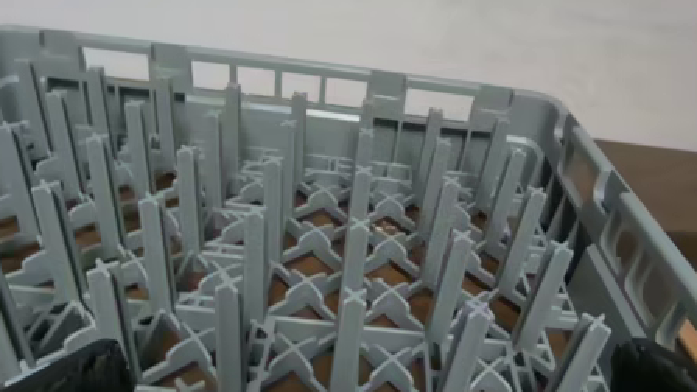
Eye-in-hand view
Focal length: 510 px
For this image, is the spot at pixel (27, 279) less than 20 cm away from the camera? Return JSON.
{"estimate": false}
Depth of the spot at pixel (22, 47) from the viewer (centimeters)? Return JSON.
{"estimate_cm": 43.4}
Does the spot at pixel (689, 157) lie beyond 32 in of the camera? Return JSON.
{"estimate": false}
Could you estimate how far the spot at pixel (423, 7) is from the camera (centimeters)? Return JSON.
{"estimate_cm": 54.8}
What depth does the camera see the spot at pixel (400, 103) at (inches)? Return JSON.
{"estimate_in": 17.5}
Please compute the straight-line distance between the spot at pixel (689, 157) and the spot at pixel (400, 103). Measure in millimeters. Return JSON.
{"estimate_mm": 406}
